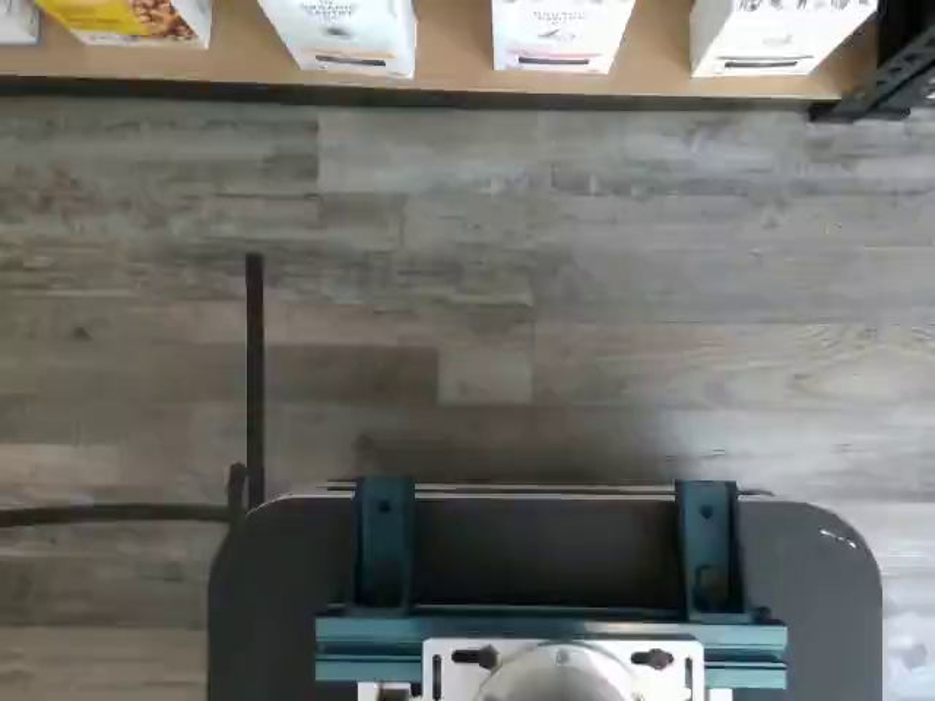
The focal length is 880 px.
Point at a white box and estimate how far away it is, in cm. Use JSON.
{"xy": [741, 37], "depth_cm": 79.2}
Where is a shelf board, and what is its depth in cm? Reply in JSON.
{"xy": [249, 51], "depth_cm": 92.7}
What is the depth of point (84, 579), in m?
1.004
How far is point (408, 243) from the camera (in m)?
0.994
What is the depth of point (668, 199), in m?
0.986
